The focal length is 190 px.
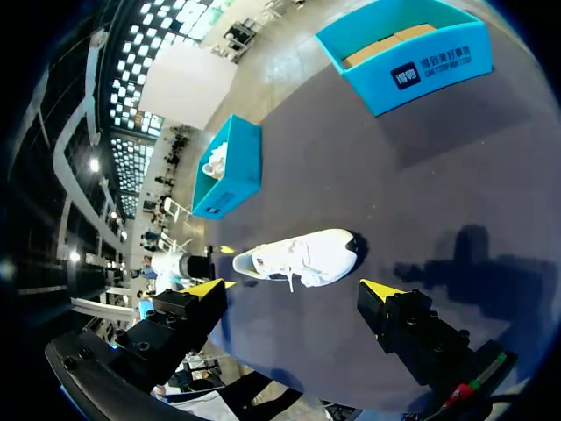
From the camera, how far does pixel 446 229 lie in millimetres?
218

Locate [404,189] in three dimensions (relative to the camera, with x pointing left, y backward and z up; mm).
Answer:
(-198, -283, 47)

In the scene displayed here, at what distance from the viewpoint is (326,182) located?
1.360 feet

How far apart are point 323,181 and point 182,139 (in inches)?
329.53

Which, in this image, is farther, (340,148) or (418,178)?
(340,148)

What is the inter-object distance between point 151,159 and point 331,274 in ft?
27.323

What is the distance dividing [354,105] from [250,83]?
4.198 m

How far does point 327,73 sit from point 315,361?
2.731ft

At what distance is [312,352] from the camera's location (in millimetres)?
349

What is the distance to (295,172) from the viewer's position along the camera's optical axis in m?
0.496

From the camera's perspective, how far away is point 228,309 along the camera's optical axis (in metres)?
0.655

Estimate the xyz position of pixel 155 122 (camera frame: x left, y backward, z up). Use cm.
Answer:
(544.5, -510.3, 370.1)

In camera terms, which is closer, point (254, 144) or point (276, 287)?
point (276, 287)

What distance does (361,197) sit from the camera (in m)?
0.344

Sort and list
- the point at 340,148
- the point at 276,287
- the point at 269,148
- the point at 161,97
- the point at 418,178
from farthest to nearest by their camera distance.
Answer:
the point at 161,97 → the point at 269,148 → the point at 276,287 → the point at 340,148 → the point at 418,178

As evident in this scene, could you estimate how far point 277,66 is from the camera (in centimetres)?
262.2

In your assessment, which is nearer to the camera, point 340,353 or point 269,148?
point 340,353

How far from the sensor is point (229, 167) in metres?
0.532

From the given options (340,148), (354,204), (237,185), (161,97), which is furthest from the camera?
(161,97)

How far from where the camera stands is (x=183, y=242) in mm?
4422

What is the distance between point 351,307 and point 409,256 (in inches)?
5.79

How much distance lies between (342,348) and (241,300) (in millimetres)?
408

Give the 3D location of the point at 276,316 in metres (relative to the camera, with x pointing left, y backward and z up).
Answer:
(0.045, -0.455, -0.277)
